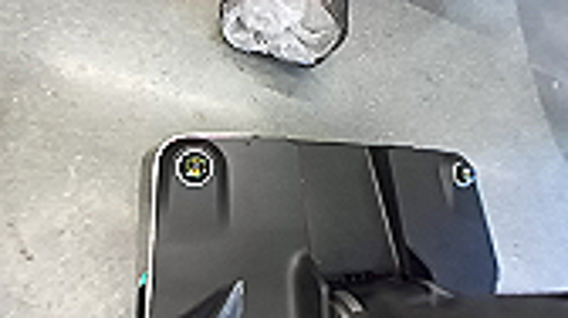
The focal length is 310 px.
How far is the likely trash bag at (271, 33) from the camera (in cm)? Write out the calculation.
Actual span ≈ 28.8 cm
Edge pixels: (224, 33), (343, 33)
Apparent span = 343 − 224 = 119 px
Distance = focal length × actual span / apparent span = 310 × 28.8 / 119 = 75.0 cm
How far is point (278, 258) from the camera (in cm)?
45.8
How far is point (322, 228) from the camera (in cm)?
53.4
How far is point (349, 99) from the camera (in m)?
0.957
